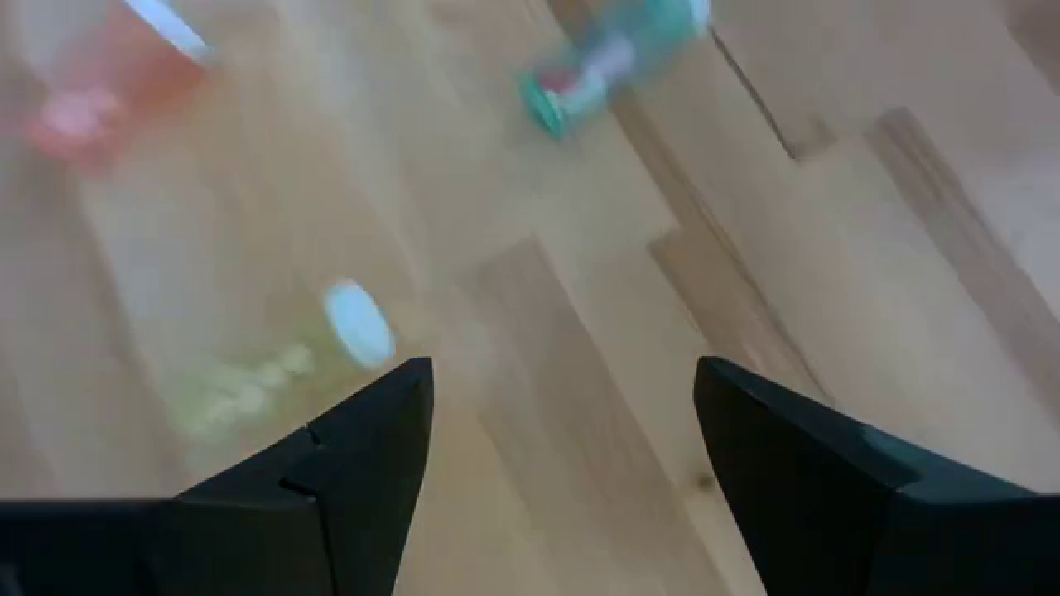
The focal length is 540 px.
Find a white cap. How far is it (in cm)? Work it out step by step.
Location: (358, 325)
Edge pixels: (338, 337), (380, 310)
Size in the image = sqrt((380 - 338)^2 + (337 - 310)^2) = 50 px
Real size ≈ 1.6 cm
Depth = focal length * real size / size in the image = 540 * 1.6 / 50 = 17.3 cm
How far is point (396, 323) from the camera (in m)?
0.178
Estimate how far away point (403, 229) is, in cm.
18.4
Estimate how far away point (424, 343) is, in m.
0.177
